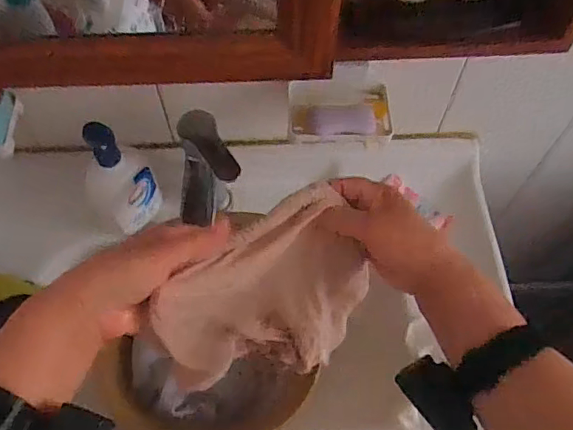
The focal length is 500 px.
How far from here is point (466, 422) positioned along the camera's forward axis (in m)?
0.392

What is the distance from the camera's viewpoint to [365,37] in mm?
545

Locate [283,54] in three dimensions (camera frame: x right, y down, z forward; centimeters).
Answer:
(-0.3, -13.8, 42.7)

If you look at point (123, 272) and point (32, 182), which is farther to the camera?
point (32, 182)

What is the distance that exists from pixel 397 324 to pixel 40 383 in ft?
1.427

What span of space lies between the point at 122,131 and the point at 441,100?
1.577 feet

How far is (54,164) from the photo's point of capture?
2.452 ft

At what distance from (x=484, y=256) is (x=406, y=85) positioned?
0.268 m

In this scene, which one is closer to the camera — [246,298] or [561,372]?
[561,372]

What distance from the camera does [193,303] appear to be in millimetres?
405

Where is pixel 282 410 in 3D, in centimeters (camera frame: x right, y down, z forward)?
(-0.6, 27.6, 70.2)

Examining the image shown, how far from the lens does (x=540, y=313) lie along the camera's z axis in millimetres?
963

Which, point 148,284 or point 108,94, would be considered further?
point 108,94

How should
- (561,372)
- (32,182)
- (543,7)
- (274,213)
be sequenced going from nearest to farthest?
1. (561,372)
2. (274,213)
3. (543,7)
4. (32,182)

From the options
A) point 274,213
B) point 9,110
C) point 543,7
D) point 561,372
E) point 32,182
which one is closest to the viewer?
point 561,372

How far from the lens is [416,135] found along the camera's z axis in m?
0.730

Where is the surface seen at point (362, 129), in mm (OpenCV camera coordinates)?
(93, -105, 609)

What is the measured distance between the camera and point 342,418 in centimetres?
63.1

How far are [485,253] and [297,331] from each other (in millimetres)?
338

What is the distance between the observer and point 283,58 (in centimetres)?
43.0

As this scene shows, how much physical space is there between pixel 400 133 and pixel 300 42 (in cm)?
34.3

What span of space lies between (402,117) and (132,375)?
0.519 meters

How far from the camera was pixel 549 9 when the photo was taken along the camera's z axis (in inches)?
18.15
